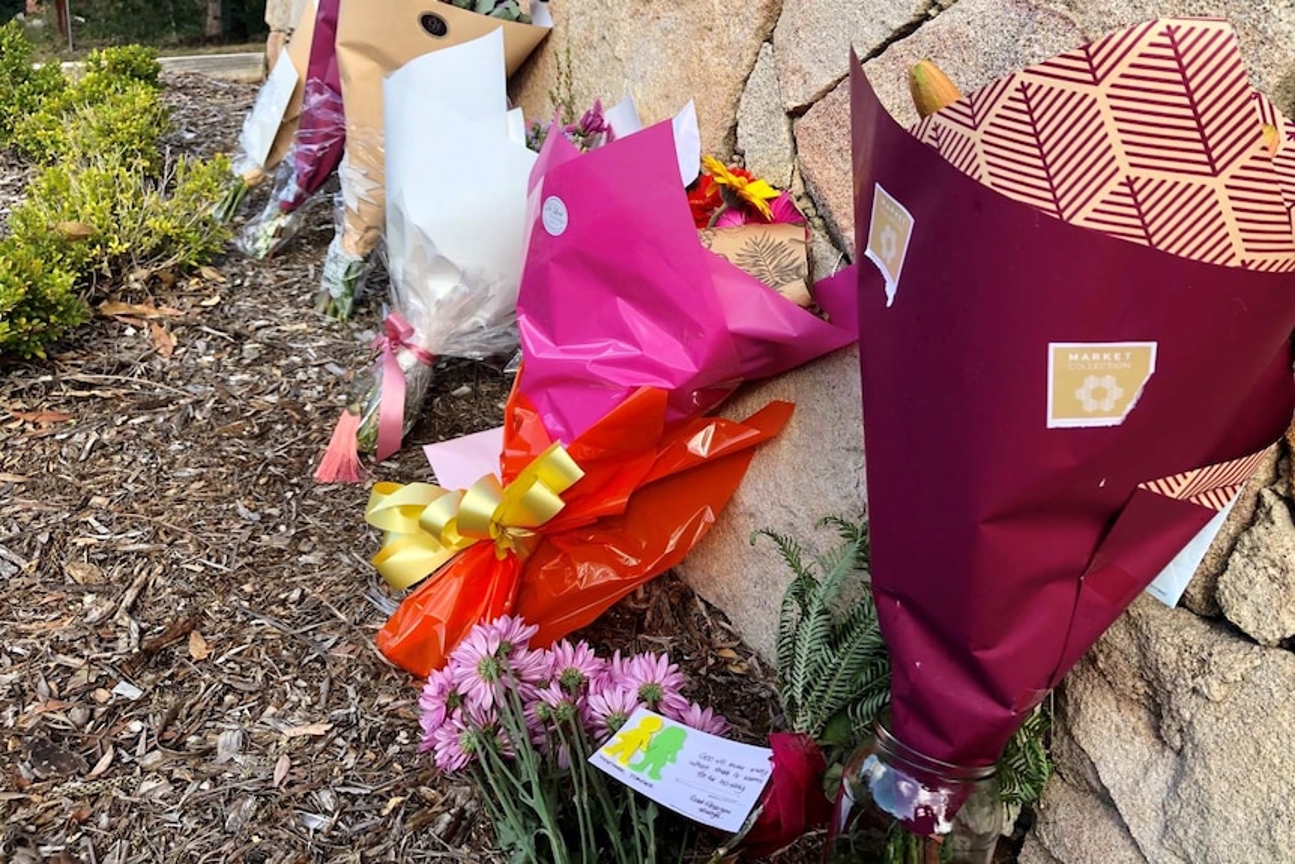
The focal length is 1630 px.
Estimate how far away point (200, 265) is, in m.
1.80
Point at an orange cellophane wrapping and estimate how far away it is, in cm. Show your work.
Pixel: (591, 529)
Edges: (389, 658), (789, 403)
Size in pixels = √((789 - 389)² + (658 - 403)²) = 474 px
Actual size ≈ 37.1 cm
Distance from the camera = focal length · actual size / size in pixels = 1630 · 37.1 / 474 = 127.6 cm
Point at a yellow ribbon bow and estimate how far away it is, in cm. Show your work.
Pixel: (464, 516)
Edges: (374, 556), (583, 475)
Size in pixels = √((583 - 374)² + (556 - 475)²) = 224 px
Actual size ≈ 17.3 cm
Distance from the camera = focal length · actual size / size in pixels = 1630 · 17.3 / 224 = 125.9 cm
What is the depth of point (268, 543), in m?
1.41
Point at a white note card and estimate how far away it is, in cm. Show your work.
Pixel: (687, 770)
Edges: (604, 744), (760, 792)
Size in pixels = √((760 - 604)² + (792 - 744)²) = 163 px
Actual size ≈ 10.6 cm
Distance from the camera = focal length · actual size / size in pixels = 1630 · 10.6 / 163 = 106.0 cm
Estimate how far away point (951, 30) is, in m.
1.11
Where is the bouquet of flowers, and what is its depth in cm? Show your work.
Pixel: (597, 410)
Edges: (425, 672), (696, 158)
Size in pixels = √((696 - 425)² + (672 - 158)²) = 581 px
Actual size ≈ 44.1 cm
Distance from the camera = focal length · actual size / size in pixels = 1630 · 44.1 / 581 = 123.7 cm
